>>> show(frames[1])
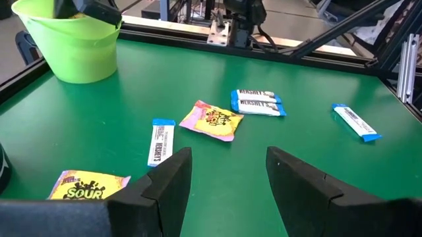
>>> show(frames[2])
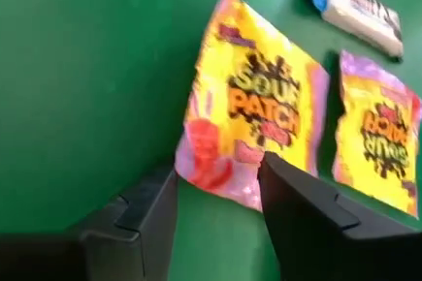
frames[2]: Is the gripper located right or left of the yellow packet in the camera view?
left
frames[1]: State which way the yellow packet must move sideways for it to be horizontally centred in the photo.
right
